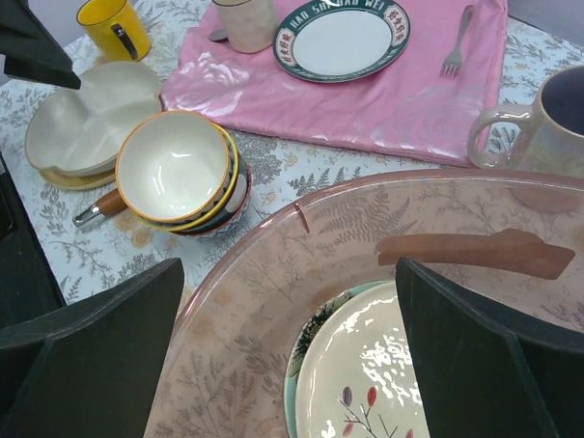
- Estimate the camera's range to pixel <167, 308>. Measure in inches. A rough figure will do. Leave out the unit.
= 5
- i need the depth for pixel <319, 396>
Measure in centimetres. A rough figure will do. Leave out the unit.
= 32
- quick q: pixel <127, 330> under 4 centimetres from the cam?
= No.
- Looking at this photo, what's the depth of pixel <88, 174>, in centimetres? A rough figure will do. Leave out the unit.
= 50
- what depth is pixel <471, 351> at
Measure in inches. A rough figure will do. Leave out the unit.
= 3
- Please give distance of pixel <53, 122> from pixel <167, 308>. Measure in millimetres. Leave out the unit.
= 571
